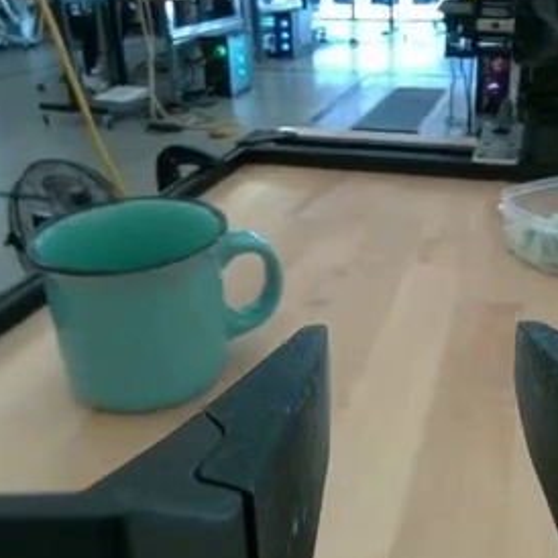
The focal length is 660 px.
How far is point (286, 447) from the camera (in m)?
0.070
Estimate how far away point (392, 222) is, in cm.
64.9
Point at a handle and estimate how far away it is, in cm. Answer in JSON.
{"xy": [241, 241], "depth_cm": 40.8}
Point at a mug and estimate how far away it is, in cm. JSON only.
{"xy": [137, 341], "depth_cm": 35.5}
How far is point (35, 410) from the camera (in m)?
0.381
